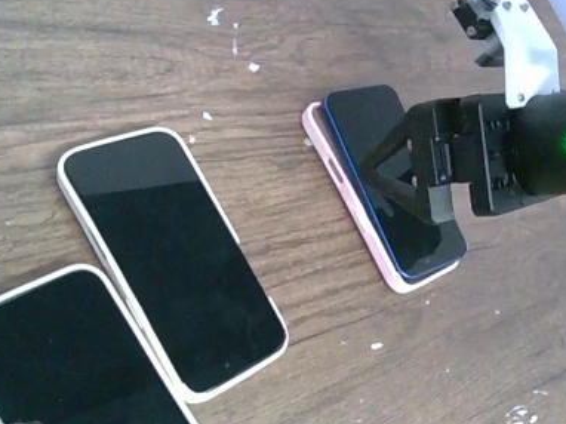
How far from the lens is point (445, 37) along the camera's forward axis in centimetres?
56.9

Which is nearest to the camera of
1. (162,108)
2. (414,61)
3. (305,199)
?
(162,108)

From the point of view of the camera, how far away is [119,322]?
290 millimetres

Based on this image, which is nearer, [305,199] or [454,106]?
[454,106]

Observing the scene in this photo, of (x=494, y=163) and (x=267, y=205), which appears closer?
(x=494, y=163)

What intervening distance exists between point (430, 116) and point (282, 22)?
194mm

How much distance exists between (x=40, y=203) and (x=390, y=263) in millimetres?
219

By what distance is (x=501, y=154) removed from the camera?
0.310 m

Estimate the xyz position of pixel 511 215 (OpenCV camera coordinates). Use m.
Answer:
(0.203, 0.003, 0.502)

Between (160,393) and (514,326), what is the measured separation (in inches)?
11.50

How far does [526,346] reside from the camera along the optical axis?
0.442 metres

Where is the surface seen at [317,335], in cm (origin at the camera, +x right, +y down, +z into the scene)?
(2.2, 7.7, 35.6)

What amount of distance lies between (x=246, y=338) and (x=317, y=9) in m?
0.297

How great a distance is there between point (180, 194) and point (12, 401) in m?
0.138

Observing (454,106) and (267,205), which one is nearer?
(454,106)

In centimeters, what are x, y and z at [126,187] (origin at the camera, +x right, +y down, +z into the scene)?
(-8.5, -1.3, 32.5)

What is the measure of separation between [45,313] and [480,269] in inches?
12.70

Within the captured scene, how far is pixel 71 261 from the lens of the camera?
0.305 metres

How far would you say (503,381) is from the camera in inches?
16.31

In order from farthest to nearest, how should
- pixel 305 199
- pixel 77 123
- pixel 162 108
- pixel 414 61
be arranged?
1. pixel 414 61
2. pixel 305 199
3. pixel 162 108
4. pixel 77 123

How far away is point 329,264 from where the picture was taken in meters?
0.384

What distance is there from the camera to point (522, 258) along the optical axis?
48.4 cm

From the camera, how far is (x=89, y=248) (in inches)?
12.31
